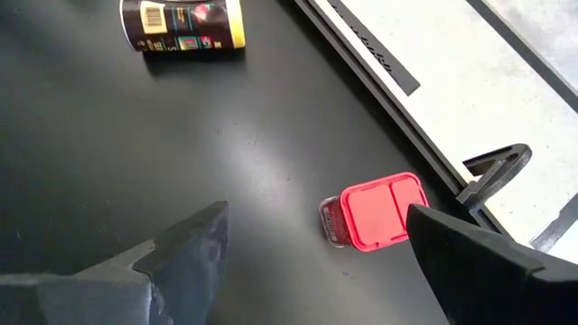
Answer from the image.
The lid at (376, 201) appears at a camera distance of 21.3 cm.
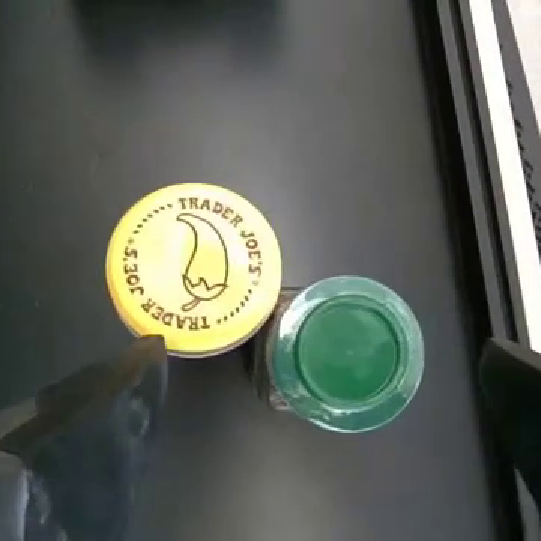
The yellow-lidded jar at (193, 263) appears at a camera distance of 13.4 cm.
